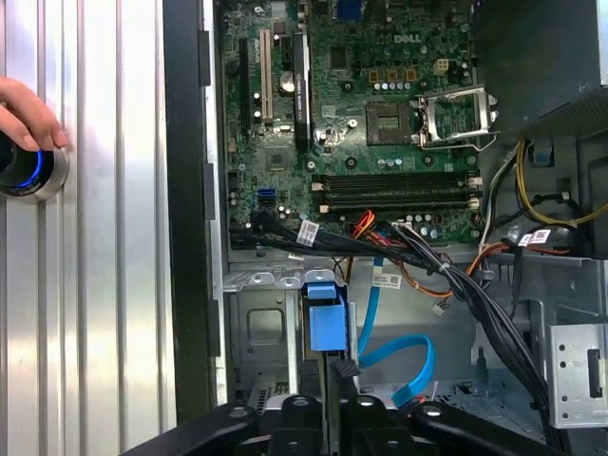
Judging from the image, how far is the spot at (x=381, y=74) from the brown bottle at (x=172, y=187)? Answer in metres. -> can't see any brown bottle
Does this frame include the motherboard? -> yes
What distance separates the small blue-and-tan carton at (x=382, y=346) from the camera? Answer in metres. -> not found
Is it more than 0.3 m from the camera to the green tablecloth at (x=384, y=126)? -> not in the image
